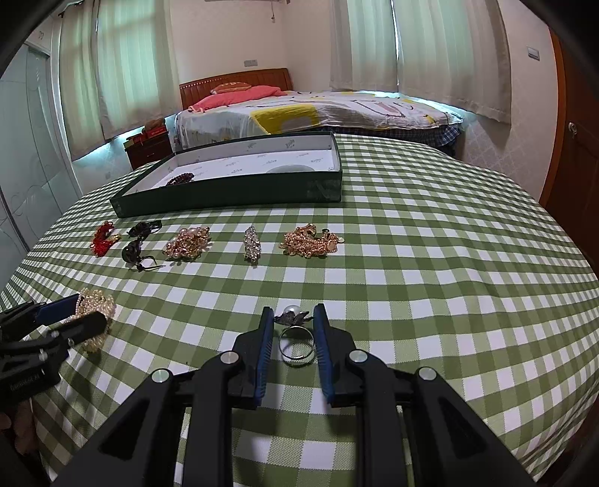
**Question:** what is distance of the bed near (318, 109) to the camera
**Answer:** 61.0 centimetres

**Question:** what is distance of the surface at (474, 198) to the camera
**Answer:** 23.2 centimetres

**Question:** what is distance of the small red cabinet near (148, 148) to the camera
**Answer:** 166.9 centimetres

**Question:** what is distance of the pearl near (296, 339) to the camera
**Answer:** 12.2 centimetres

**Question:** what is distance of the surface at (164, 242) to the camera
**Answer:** 21.0 centimetres

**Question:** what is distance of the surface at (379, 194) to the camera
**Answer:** 24.2 centimetres

